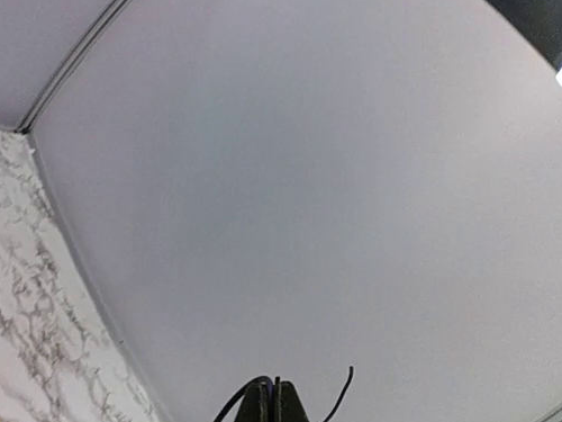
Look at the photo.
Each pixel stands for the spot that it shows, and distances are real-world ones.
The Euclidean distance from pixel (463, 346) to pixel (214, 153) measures 52.8 cm.
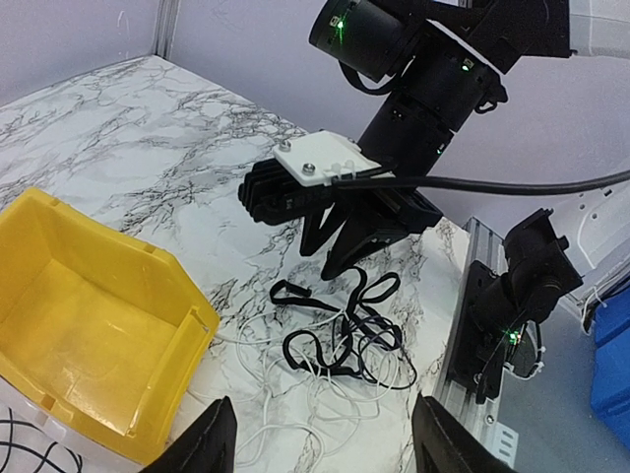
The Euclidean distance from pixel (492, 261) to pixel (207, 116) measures 48.7 cm.
